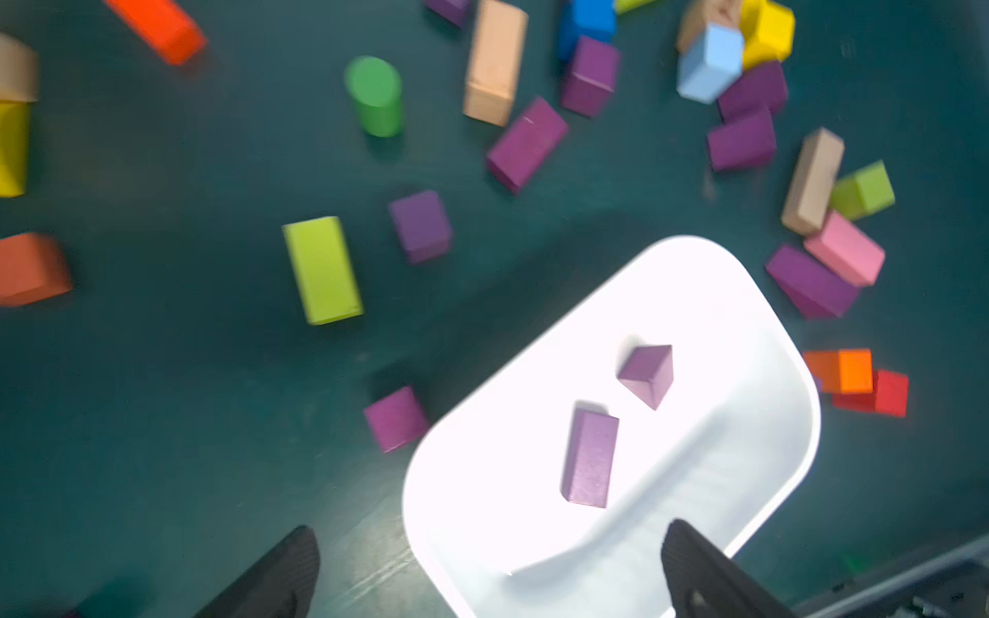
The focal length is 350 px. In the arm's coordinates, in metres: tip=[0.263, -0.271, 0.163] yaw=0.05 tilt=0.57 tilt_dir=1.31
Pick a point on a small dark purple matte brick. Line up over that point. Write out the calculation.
Small dark purple matte brick: at (760, 86)
Where the gripper would land: (447, 428)
Gap right in the image ≈ 0.240 m
Gap up in the image ≈ 0.243 m
Image right, in the arm's axes = (cos(yaw), sin(yaw)) = (cos(0.05), sin(0.05)) = (0.999, 0.050)
Image up, in the arm's axes = (-sin(yaw), cos(yaw)) = (-0.050, 0.999)
Move = gap right * image right + gap up * image up = 0.240 * (0.999, 0.050) + 0.243 * (-0.050, 0.999) = (0.228, 0.255) m
Target = tip + move = (0.263, -0.271) + (0.228, 0.255) = (0.491, -0.016) m
Distance to move = sqrt(0.228^2 + 0.255^2) = 0.342 m
Already lined up (within 0.02 m)? 0.342 >= 0.02, so no
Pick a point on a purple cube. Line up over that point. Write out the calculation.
Purple cube: at (533, 136)
Where the gripper would land: (447, 428)
Gap right in the image ≈ 0.059 m
Gap up in the image ≈ 0.191 m
Image right, in the arm's axes = (cos(yaw), sin(yaw)) = (cos(0.05), sin(0.05)) = (0.999, 0.050)
Image up, in the arm's axes = (-sin(yaw), cos(yaw)) = (-0.050, 0.999)
Move = gap right * image right + gap up * image up = 0.059 * (0.999, 0.050) + 0.191 * (-0.050, 0.999) = (0.049, 0.194) m
Target = tip + move = (0.263, -0.271) + (0.049, 0.194) = (0.312, -0.077) m
Distance to move = sqrt(0.049^2 + 0.194^2) = 0.200 m
Already lined up (within 0.02 m)? 0.200 >= 0.02, so no
